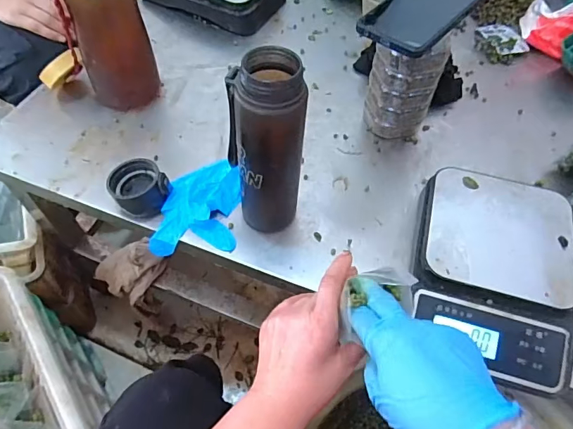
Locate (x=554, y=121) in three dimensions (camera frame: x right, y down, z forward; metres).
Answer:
(0.385, -0.134, 0.618)

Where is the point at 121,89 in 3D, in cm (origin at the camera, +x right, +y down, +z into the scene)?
(-22.2, -16.8, 57.7)

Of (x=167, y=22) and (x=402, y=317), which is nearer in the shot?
(x=402, y=317)

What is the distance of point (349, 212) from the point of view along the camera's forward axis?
0.51 metres

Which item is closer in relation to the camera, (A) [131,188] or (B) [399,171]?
(A) [131,188]

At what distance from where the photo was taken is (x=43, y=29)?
65.6 cm

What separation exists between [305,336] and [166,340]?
0.59 meters

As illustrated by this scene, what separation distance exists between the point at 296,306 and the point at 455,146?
0.34m

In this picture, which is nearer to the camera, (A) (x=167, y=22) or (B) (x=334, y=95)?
(B) (x=334, y=95)

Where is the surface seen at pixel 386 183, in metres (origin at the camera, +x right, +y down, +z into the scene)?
(0.125, -0.038, 0.534)

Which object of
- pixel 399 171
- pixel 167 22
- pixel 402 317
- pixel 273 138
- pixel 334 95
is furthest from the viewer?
pixel 167 22

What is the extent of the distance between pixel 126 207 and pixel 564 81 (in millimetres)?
675

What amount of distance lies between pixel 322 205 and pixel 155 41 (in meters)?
0.41

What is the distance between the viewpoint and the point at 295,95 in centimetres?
35.8

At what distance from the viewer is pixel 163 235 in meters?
0.49

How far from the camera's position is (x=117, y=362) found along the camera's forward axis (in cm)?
87.7

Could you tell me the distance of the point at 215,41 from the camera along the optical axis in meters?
0.69

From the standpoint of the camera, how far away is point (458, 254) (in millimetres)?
425

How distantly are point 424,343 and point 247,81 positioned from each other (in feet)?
0.78

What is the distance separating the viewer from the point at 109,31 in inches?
20.58

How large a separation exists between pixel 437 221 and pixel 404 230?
0.06 meters

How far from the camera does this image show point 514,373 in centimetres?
39.5

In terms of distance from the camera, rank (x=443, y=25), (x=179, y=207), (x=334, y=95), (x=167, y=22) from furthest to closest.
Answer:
(x=167, y=22) → (x=334, y=95) → (x=179, y=207) → (x=443, y=25)
